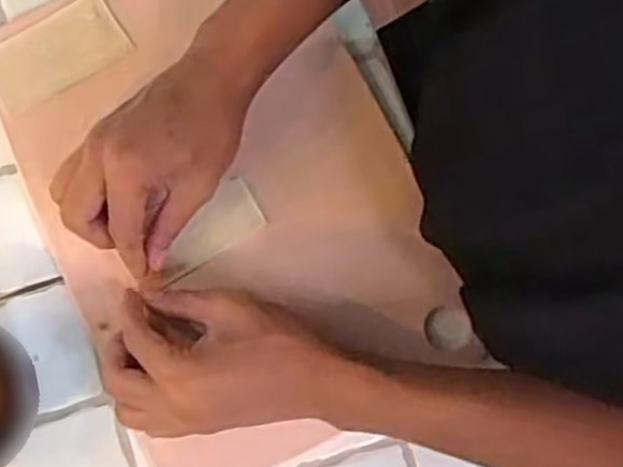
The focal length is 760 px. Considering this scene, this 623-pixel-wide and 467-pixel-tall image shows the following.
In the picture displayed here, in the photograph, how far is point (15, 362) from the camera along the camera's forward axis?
453 millimetres

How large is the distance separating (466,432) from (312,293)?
0.13 m

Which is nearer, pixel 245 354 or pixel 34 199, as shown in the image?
pixel 245 354

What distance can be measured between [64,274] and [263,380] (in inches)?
6.11

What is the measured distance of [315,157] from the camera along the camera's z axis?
0.50 m

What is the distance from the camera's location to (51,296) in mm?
490

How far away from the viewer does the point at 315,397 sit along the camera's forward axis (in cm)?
43.8

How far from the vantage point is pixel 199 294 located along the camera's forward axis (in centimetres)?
46.5

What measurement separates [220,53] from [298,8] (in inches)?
1.97

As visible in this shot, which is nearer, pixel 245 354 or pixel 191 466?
pixel 245 354

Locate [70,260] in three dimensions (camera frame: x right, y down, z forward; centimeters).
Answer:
(-15.7, 1.8, 48.6)

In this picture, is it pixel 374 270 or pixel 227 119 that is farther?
pixel 374 270

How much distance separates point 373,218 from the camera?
19.44 inches

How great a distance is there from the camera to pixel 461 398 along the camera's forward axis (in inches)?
16.23

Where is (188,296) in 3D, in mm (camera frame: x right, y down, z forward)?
(-76, 39, 464)

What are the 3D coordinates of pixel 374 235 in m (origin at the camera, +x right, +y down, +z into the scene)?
(0.040, 0.001, 0.492)

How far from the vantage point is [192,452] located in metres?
0.47

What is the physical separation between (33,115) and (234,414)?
0.804 feet

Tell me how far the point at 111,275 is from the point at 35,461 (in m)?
0.13

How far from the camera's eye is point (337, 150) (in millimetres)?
501

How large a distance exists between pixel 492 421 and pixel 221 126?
0.22 meters
